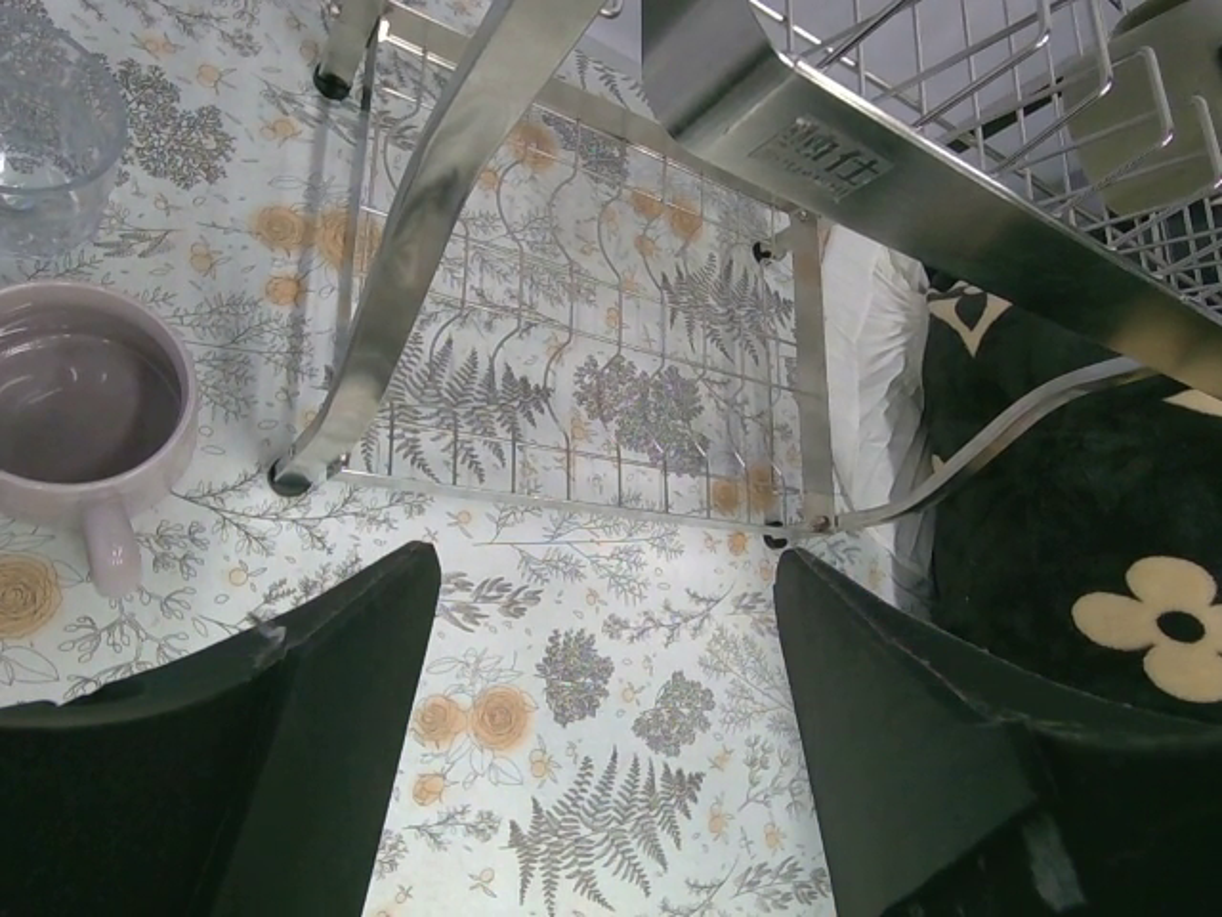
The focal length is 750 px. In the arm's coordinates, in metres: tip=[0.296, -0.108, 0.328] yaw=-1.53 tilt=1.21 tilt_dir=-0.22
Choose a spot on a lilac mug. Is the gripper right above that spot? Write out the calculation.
Lilac mug: pixel (100, 396)
Where the gripper would land: (276, 621)
Gap right in the image ≈ -0.097 m
Gap up in the image ≈ 0.108 m
Image right, in the arm's axes = (cos(yaw), sin(yaw)) = (cos(-1.53), sin(-1.53)) = (0.041, -0.999)
Image up, in the arm's axes = (-sin(yaw), cos(yaw)) = (0.999, 0.041)
Move = gap right × image right + gap up × image up = -0.097 × (0.041, -0.999) + 0.108 × (0.999, 0.041) = (0.104, 0.101) m
New position = tip + move = (0.296, -0.108) + (0.104, 0.101) = (0.400, -0.007) m
Length of the move = √(0.104² + 0.101²) = 0.145 m
Lined up (within 0.02 m)? 0.145 ≥ 0.02, so no
